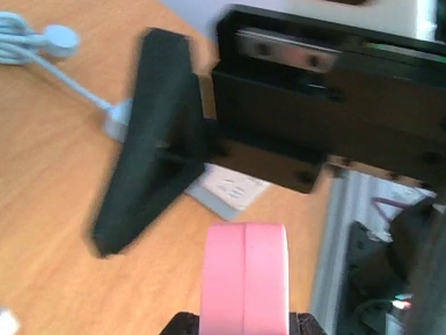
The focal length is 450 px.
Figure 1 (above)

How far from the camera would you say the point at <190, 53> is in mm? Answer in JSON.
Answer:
{"estimate_mm": 162}
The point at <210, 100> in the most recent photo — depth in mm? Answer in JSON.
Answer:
{"estimate_mm": 189}
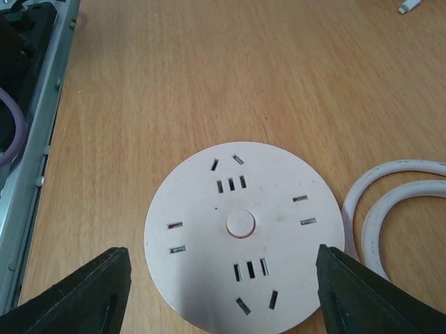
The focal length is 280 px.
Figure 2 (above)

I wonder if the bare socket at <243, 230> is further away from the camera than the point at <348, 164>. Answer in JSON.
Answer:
{"estimate": false}
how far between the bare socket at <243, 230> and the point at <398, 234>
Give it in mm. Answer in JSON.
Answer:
{"estimate_mm": 91}
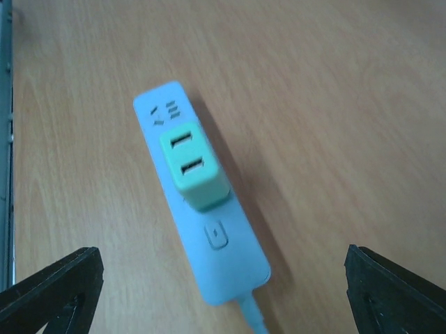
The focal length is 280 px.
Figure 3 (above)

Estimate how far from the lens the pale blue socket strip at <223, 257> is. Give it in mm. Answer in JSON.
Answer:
{"estimate_mm": 165}
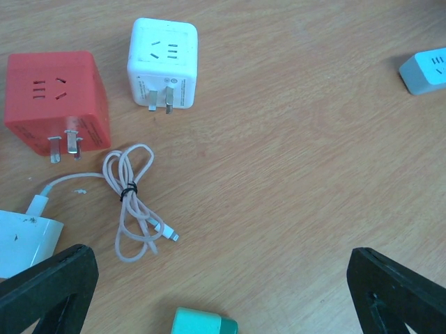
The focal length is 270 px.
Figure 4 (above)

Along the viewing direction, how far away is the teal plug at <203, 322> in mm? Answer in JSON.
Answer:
{"estimate_mm": 185}
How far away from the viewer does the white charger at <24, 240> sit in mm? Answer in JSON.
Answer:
{"estimate_mm": 183}
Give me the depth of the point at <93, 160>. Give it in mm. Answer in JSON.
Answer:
{"estimate_mm": 239}
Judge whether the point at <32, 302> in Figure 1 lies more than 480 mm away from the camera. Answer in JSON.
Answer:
{"estimate": false}
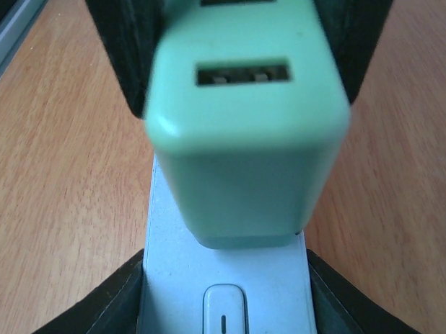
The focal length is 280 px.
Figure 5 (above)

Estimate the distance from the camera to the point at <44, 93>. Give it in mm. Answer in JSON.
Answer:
{"estimate_mm": 169}
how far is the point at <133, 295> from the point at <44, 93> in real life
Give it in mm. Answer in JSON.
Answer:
{"estimate_mm": 153}
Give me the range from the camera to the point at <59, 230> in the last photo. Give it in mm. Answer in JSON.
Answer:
{"estimate_mm": 120}
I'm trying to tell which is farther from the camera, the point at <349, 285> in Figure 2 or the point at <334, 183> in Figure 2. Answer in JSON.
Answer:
{"estimate": "point at <334, 183> in Figure 2"}
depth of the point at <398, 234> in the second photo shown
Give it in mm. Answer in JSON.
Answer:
{"estimate_mm": 154}
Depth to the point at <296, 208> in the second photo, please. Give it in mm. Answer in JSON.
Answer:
{"estimate_mm": 139}
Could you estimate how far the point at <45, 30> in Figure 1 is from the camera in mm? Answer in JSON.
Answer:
{"estimate_mm": 477}
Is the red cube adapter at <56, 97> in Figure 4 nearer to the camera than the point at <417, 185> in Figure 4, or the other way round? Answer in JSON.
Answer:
{"estimate": "red cube adapter at <56, 97> in Figure 4"}
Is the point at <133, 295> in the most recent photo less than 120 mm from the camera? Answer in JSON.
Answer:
{"estimate": true}
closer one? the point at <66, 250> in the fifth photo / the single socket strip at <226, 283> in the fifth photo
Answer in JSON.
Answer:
{"estimate": "single socket strip at <226, 283> in the fifth photo"}
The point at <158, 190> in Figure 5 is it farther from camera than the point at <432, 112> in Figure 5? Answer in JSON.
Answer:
{"estimate": false}
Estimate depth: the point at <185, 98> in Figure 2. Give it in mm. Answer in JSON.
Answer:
{"estimate_mm": 225}
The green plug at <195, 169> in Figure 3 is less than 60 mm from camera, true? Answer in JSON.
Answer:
{"estimate": false}
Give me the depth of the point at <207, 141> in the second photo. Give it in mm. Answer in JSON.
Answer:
{"estimate_mm": 201}
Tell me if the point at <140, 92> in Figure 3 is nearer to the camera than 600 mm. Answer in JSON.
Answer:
{"estimate": true}
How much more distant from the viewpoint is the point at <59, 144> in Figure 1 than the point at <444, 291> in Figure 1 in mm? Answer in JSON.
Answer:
{"estimate_mm": 333}
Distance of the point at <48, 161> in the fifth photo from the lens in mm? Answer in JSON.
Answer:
{"estimate_mm": 141}
